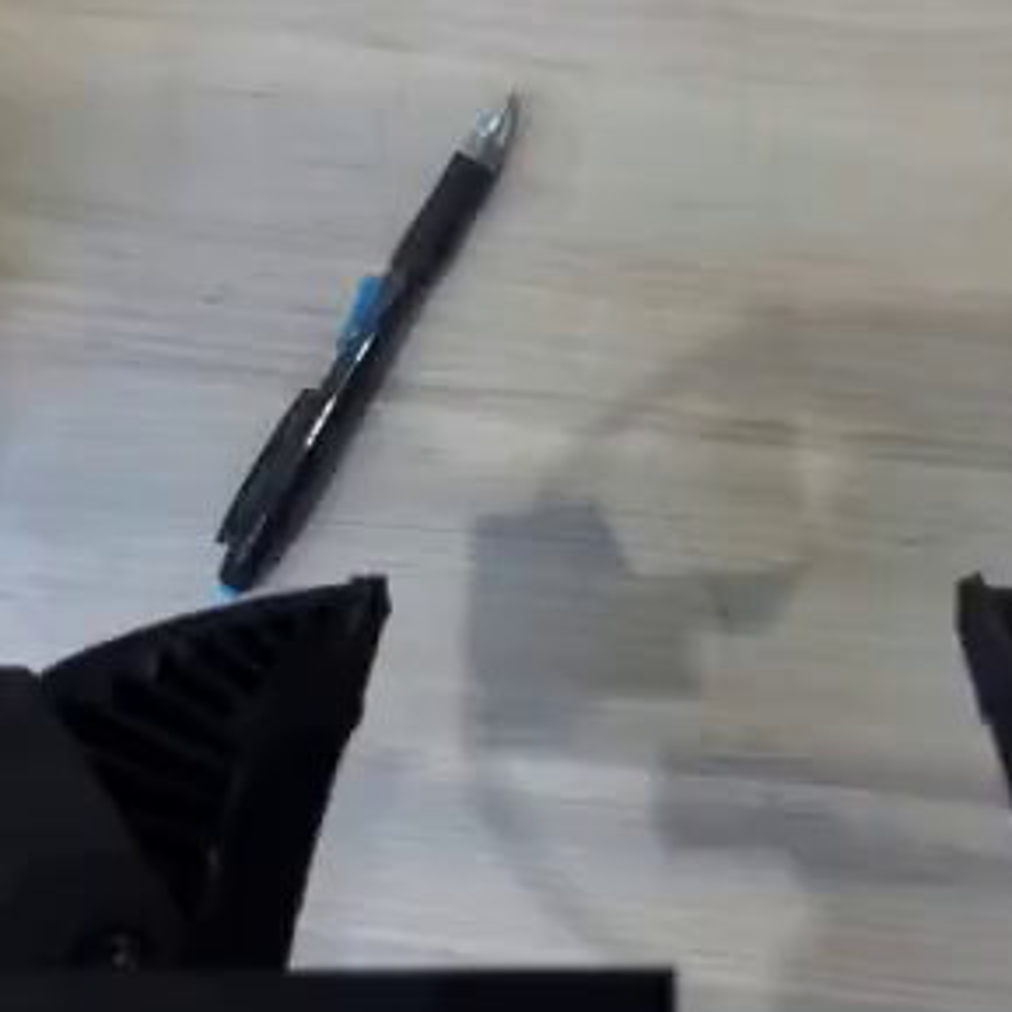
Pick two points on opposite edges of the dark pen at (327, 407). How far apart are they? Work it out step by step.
True size ≈ 14.3 cm
Endpoints: (225, 587), (497, 110)
Size in pixels = √((497 - 225)² + (587 - 110)²) = 549 px
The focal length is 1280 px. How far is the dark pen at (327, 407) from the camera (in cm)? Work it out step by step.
Distance = focal length · true size / size in pixels = 1280 · 14.3 / 549 = 33.3 cm
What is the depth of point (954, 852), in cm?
33.8
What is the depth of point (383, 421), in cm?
33.7
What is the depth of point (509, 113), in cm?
33.1
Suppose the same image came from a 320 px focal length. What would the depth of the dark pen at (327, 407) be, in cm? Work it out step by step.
Distance = focal length · true size / size in pixels = 320 · 14.3 / 549 = 8.3 cm
